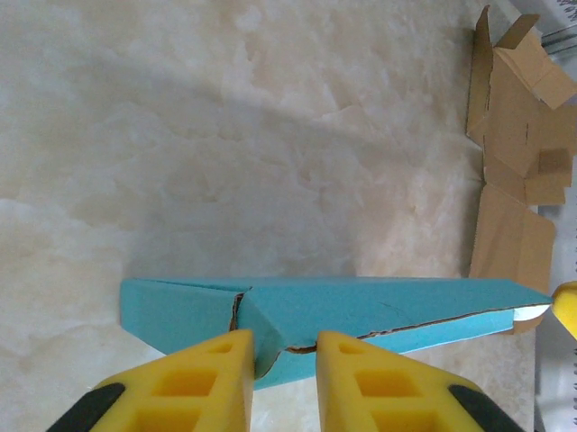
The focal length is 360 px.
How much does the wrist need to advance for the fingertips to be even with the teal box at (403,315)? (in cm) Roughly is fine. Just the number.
4
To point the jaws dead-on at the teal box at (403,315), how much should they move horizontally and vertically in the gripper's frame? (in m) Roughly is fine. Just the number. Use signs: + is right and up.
(0.05, -0.02)
